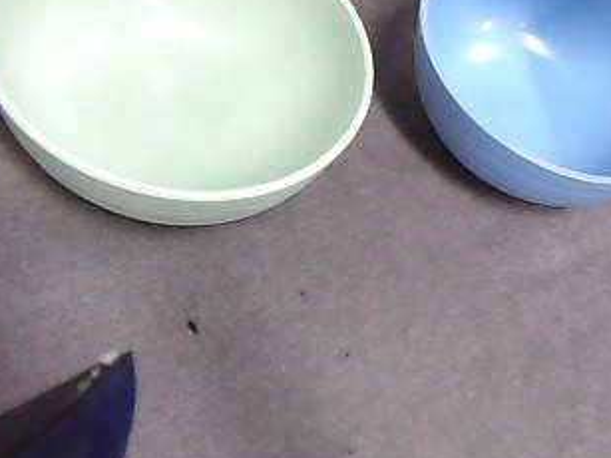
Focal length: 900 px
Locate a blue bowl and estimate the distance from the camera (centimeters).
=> 562,70, 43.6 centimeters
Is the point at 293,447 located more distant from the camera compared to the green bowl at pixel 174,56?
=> no
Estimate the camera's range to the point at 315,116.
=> 36.0 centimeters
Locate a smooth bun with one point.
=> smooth bun not found
